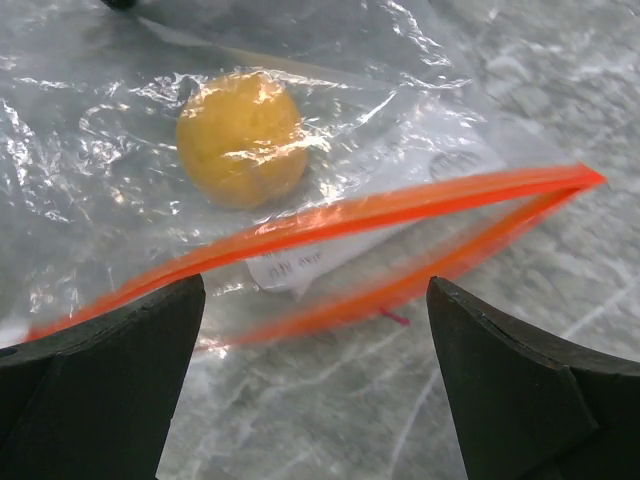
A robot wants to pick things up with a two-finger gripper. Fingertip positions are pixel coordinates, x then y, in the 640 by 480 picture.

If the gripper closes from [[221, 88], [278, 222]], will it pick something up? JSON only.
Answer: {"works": true}

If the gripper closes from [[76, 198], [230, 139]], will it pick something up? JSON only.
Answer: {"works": false, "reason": "finger_hits_object"}

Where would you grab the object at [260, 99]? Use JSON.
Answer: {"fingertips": [[175, 190], [321, 123]]}

